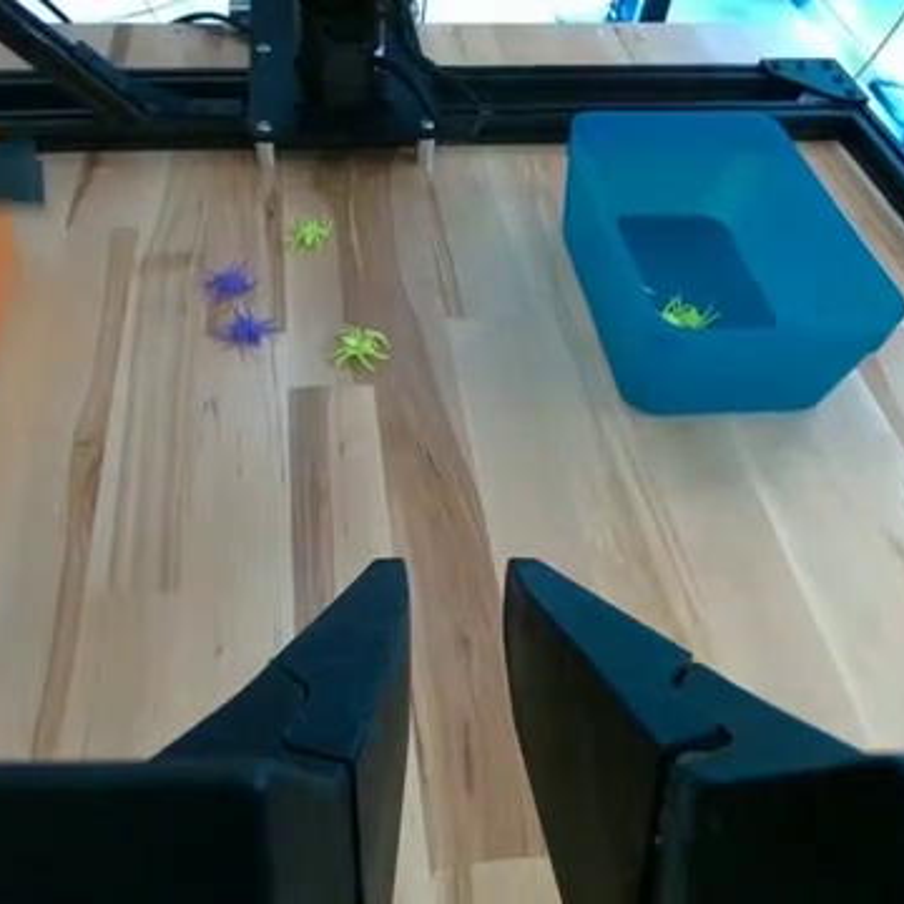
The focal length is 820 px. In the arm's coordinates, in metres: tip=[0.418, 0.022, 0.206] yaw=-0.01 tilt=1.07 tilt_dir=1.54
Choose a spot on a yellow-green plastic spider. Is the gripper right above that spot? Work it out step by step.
Yellow-green plastic spider: pixel (360, 342)
Spot straight below the gripper: below the picture
Gap right in the picture ≈ -0.021 m
Gap up in the picture ≈ 0.277 m
Picture right, in the arm's axes = (cos(yaw), sin(yaw)) = (cos(-0.01), sin(-0.01)) = (1.000, -0.010)
Picture up, in the arm's axes = (-sin(yaw), cos(yaw)) = (0.010, 1.000)
Move = gap right * picture right + gap up * picture up = -0.021 * (1.000, -0.010) + 0.277 * (0.010, 1.000) = (-0.018, 0.277) m
New position = tip + move = (0.418, 0.022) + (-0.018, 0.277) = (0.400, 0.299) m
Length of the move = sqrt((-0.018)^2 + 0.277^2) = 0.278 m
Lined up (within 0.02 m)? 0.278 >= 0.02, so no
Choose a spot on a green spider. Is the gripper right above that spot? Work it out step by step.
Green spider: pixel (310, 234)
Spot straight below the gripper: below the picture
Gap right in the picture ≈ -0.055 m
Gap up in the picture ≈ 0.368 m
Picture right, in the arm's axes = (cos(yaw), sin(yaw)) = (cos(-0.01), sin(-0.01)) = (1.000, -0.010)
Picture up, in the arm's axes = (-sin(yaw), cos(yaw)) = (0.010, 1.000)
Move = gap right * picture right + gap up * picture up = -0.055 * (1.000, -0.010) + 0.368 * (0.010, 1.000) = (-0.051, 0.369) m
New position = tip + move = (0.418, 0.022) + (-0.051, 0.369) = (0.367, 0.391) m
Length of the move = sqrt((-0.051)^2 + 0.369^2) = 0.373 m
Lined up (within 0.02 m)? 0.373 >= 0.02, so no
